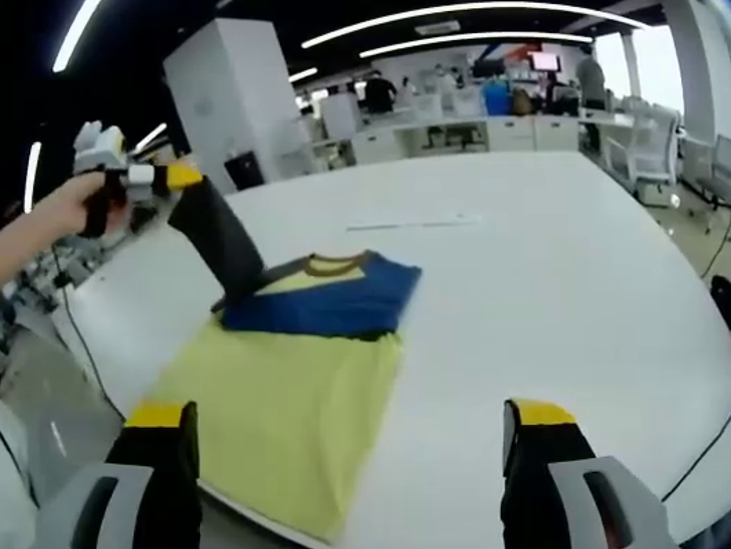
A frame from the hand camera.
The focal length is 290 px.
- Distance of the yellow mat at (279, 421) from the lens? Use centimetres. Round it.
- The depth is 28 cm.
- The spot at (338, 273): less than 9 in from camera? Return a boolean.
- False
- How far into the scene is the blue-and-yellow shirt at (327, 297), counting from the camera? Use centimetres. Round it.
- Maybe 45 cm.
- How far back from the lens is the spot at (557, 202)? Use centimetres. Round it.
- 55 cm, roughly.
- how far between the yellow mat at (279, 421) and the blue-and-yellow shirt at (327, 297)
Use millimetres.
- Roughly 215 mm.
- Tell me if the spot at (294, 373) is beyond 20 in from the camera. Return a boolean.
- False
